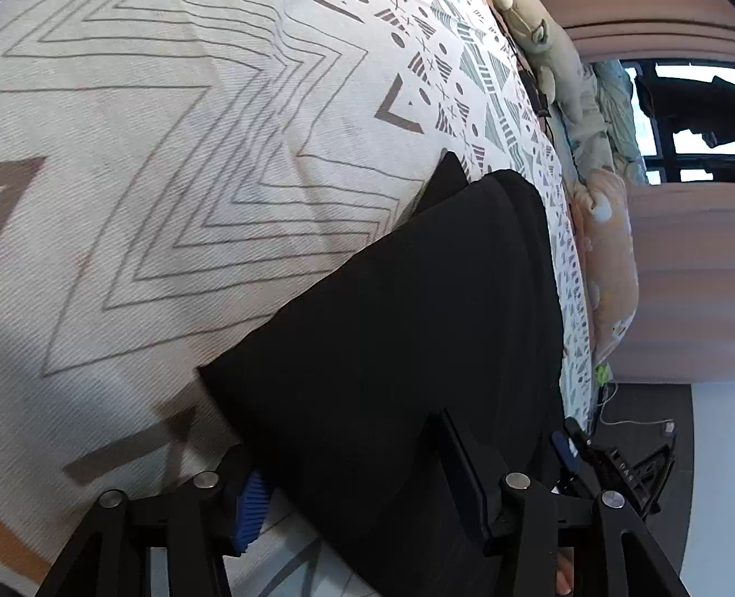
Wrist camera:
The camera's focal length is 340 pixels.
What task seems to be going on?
Folding black fabric
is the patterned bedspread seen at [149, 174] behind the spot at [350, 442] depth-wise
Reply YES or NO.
NO
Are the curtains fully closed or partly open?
Partly open
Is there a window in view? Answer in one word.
Yes
